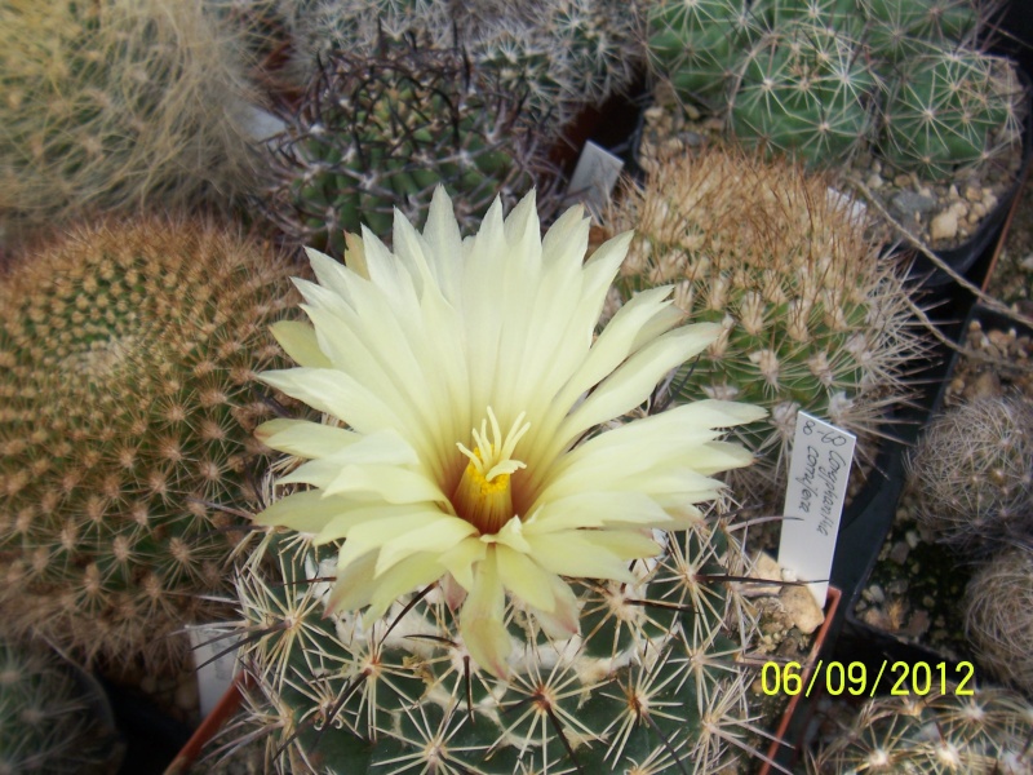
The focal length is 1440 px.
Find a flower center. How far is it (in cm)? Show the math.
Position in the image: (490, 475)
Endpoints: (478, 528), (493, 412)
Span in pixels = sqrt((493 - 478)^2 + (528 - 412)^2) = 117 px
Actual span: about 1.5 cm
Distance = focal length * actual span / span in pixels = 1440 * 1.5 / 117 = 18.5 cm
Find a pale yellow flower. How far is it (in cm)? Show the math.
Position in the image: (490, 421)
Endpoints: (265, 375), (745, 464)
Span in pixels = sqrt((745 - 265)^2 + (464 - 375)^2) = 488 px
Actual span: about 6.3 cm
Distance = focal length * actual span / span in pixels = 1440 * 6.3 / 488 = 18.6 cm
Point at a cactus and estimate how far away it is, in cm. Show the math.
Position in the image: (772, 297)
Endpoints: (669, 158), (876, 447)
Span in pixels = sqrt((876 - 669)^2 + (447 - 158)^2) = 355 px
Actual span: about 6.4 cm
Distance = focal length * actual span / span in pixels = 1440 * 6.4 / 355 = 26.0 cm
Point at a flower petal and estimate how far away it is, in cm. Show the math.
Position in the image: (592, 552)
Endpoints: (532, 552), (659, 553)
Span in pixels = sqrt((659 - 532)^2 + (553 - 552)^2) = 127 px
Actual span: about 1.5 cm
Distance = focal length * actual span / span in pixels = 1440 * 1.5 / 127 = 17.0 cm
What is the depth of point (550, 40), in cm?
34.5
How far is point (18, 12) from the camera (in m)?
0.286
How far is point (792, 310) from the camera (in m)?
0.252
